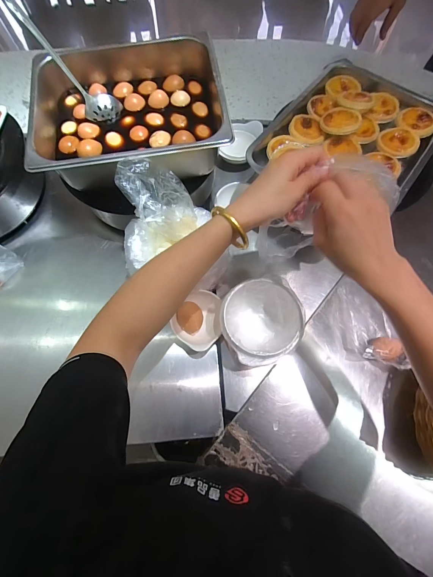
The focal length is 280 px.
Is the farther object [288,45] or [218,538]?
[288,45]

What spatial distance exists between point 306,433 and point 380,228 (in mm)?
367

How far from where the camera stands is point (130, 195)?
0.410 m

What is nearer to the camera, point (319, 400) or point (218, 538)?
point (218, 538)

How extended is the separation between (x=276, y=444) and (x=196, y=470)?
0.836ft

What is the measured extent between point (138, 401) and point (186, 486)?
0.277m

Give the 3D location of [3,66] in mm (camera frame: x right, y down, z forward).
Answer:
(-574, -597, 745)

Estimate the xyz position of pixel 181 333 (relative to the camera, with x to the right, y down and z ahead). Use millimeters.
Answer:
(-64, 83, 505)

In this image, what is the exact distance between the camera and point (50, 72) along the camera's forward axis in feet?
1.628

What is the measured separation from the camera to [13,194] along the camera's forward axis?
1.831 ft

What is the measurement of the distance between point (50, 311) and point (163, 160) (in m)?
0.367

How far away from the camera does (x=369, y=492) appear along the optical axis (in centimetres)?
44.9

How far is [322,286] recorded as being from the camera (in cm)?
55.4

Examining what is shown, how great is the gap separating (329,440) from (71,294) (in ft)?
1.833

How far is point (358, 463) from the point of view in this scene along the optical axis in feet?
1.521

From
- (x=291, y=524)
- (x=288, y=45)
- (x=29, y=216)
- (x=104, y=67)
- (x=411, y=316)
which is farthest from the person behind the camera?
(x=288, y=45)

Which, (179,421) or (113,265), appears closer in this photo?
(179,421)

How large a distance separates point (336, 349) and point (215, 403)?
0.812ft

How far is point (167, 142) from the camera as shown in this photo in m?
0.488

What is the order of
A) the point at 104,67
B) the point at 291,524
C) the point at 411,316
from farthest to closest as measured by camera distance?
1. the point at 104,67
2. the point at 411,316
3. the point at 291,524

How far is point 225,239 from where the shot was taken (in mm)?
321

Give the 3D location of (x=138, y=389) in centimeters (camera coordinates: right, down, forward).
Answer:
(-13.8, 17.9, 49.1)

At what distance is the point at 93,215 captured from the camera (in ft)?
2.040
